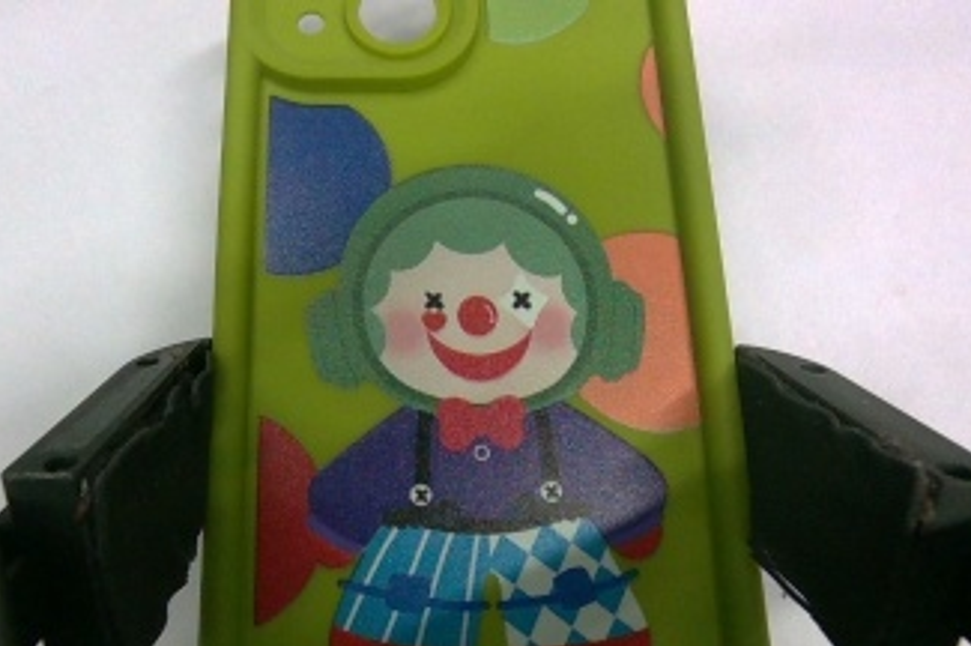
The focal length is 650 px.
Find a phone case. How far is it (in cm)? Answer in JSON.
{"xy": [476, 560], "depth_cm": 7.9}
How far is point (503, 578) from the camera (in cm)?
7.9
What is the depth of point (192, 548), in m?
0.080
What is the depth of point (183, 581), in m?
0.078
